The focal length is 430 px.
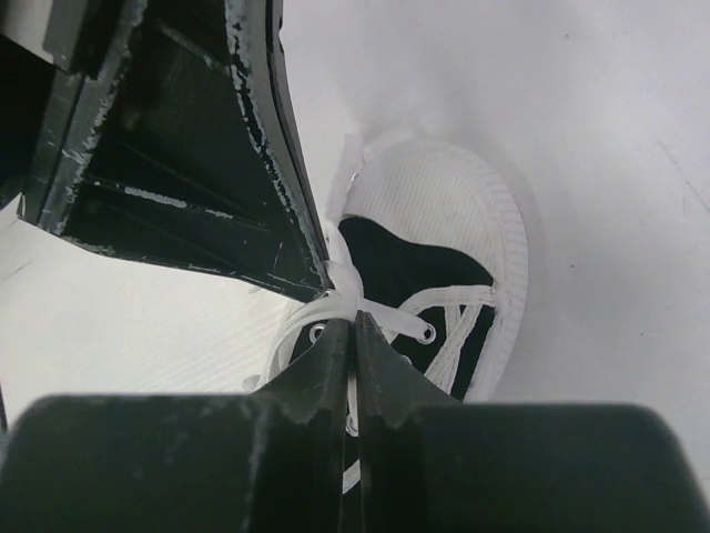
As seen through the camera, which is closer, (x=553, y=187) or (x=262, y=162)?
(x=262, y=162)

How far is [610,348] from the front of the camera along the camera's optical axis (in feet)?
0.60

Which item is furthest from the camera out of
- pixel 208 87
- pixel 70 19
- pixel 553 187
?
pixel 553 187

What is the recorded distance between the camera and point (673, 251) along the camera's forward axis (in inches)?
7.07

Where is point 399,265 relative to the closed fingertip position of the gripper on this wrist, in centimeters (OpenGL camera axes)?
(1.9, 2.0, -3.1)

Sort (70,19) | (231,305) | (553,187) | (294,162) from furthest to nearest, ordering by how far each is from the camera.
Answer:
(231,305)
(553,187)
(294,162)
(70,19)

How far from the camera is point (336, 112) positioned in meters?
0.25

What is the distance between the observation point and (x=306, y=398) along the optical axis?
78 millimetres

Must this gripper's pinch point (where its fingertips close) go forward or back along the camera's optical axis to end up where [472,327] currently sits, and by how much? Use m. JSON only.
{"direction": "forward", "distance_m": 0.018}

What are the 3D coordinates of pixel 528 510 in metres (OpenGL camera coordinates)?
(0.011, -0.016, -0.029)

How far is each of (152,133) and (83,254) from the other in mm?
253

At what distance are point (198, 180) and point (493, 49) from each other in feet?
0.58

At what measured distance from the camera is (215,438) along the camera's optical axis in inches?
1.24

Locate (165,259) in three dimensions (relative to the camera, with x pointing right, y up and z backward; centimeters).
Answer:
(-5.5, 0.4, -12.5)

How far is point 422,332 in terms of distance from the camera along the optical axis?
16.9 cm

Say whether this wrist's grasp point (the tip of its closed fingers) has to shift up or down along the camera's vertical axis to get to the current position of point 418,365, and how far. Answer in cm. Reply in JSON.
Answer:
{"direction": "down", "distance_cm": 1.9}

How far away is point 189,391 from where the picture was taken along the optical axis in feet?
0.85

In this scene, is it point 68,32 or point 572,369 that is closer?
point 68,32

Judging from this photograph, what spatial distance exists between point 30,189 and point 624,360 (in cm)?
21.3

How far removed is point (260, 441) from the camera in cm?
3.4

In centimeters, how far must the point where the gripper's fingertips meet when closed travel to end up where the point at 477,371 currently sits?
5.7

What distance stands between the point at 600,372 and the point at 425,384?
13.6cm

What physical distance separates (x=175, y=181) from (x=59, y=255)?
27.1cm

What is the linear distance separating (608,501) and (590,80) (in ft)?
0.72

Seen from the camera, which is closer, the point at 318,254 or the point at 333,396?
the point at 333,396

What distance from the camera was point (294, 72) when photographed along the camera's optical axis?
263 millimetres

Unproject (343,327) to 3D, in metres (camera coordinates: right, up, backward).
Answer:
(-0.004, -0.016, -0.127)
